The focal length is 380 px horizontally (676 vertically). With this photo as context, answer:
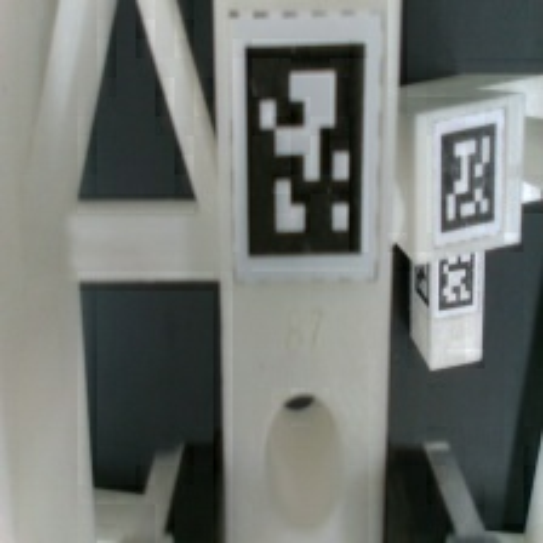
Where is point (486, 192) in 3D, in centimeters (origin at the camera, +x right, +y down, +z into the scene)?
(7.7, -1.5, 14.1)

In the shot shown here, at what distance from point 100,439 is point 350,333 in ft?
0.733

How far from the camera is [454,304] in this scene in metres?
0.217

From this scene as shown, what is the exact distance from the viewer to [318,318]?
7.3 cm

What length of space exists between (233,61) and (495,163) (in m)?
0.112

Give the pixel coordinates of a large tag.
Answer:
[309, 141]

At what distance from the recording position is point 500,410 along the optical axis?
26.6 centimetres

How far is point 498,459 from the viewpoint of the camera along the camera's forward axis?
0.271 m

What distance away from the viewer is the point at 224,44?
0.068m

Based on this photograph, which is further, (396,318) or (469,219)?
(396,318)

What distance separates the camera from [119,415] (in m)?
0.247

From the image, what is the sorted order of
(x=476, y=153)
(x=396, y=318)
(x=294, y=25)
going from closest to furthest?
1. (x=294, y=25)
2. (x=476, y=153)
3. (x=396, y=318)

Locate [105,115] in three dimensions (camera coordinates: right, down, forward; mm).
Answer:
(-97, -49, 220)

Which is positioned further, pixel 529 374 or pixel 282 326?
pixel 529 374

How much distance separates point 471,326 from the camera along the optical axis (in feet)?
0.721

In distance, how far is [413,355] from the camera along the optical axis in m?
0.254

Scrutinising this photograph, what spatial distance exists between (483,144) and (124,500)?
233 mm
